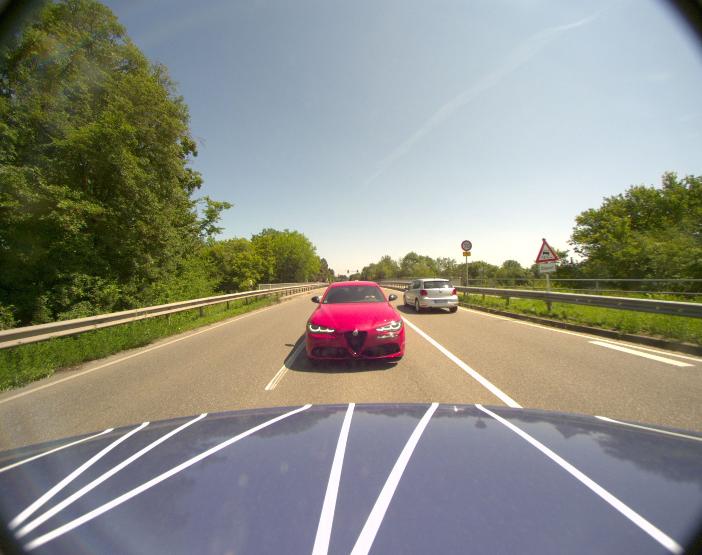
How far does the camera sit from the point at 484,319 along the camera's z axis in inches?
362

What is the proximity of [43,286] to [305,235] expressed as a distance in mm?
62362

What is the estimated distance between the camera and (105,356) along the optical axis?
514 centimetres

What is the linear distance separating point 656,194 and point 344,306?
30681 millimetres

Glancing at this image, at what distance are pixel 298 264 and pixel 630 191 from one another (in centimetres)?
5502

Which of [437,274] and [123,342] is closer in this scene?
[123,342]

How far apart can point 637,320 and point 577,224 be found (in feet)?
77.6

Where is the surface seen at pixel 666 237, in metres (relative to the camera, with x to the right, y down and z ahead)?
(22.64, -3.08, 17.75)

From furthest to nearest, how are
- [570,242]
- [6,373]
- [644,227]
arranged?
[570,242] > [644,227] > [6,373]

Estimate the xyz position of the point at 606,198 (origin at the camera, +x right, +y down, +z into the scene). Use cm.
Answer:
(2562, -826, 2487)

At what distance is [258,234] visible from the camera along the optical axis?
7006 cm

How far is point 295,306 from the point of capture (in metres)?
15.8

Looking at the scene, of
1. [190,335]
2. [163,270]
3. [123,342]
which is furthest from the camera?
[163,270]

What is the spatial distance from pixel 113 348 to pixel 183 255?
30.6 ft

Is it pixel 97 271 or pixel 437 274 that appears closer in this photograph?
pixel 97 271

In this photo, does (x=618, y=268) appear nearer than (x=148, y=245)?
No

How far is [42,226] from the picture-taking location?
7.42 m

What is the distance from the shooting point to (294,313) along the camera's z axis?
11995mm

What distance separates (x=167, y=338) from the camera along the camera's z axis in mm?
6994

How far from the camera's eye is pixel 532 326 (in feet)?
25.8

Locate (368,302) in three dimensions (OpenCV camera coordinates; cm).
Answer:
(41, 55, 612)

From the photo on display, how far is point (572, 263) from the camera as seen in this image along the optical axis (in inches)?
935

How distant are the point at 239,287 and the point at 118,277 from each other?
4395 cm
